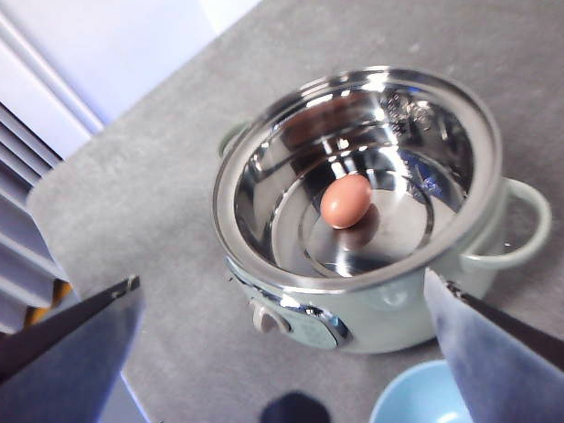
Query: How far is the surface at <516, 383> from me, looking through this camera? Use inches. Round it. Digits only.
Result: 4
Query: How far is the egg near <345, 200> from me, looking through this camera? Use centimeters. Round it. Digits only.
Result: 37
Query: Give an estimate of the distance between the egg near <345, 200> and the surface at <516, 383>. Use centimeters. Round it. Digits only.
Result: 29
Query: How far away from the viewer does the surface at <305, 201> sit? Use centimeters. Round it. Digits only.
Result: 42
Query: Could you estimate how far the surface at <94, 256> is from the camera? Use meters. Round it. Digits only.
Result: 0.59
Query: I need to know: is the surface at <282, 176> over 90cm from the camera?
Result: no
